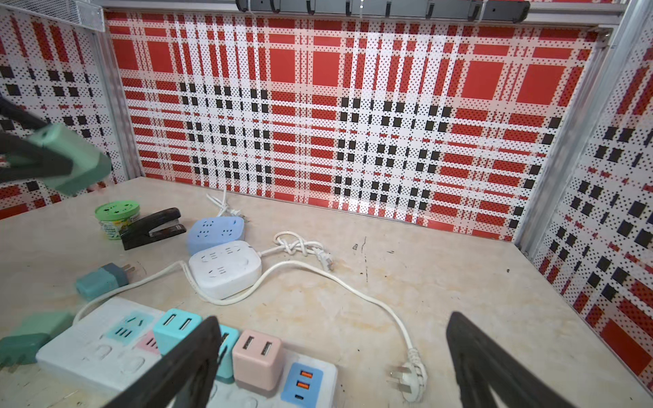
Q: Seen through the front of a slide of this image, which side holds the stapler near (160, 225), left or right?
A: Left.
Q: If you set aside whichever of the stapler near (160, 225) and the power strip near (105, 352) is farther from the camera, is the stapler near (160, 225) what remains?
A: No.
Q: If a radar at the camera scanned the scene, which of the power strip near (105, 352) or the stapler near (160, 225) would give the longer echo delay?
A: The stapler.
